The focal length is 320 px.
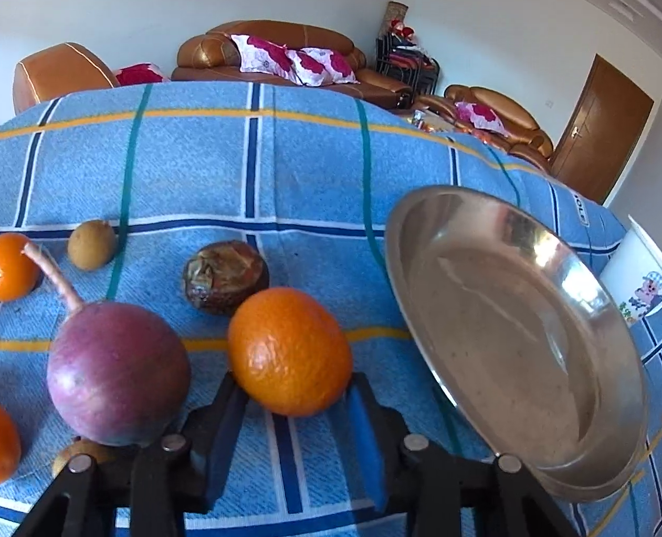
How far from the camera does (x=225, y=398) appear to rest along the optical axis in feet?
0.30

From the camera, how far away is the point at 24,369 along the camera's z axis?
0.09 metres

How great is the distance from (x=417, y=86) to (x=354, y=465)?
3970 millimetres

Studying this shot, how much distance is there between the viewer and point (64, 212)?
0.15m

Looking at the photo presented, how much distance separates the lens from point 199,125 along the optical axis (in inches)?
7.07

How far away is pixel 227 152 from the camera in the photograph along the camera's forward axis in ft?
0.61

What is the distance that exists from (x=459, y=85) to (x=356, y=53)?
4.093ft

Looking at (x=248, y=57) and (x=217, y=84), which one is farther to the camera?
(x=248, y=57)

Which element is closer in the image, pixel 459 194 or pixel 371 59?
pixel 459 194

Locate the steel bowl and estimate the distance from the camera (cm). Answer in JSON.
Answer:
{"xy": [515, 342], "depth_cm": 18.3}

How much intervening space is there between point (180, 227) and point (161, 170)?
4.1 centimetres

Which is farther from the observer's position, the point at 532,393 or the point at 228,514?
the point at 532,393

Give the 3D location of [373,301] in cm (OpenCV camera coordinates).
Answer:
(2.3, 1.8, 17.4)

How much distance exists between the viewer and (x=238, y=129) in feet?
0.62

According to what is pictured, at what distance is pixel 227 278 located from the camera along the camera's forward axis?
0.13m

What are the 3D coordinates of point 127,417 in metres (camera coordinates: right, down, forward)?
(-0.056, 0.041, 0.069)

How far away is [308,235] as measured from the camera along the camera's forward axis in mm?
195

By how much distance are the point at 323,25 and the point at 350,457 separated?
3581 mm
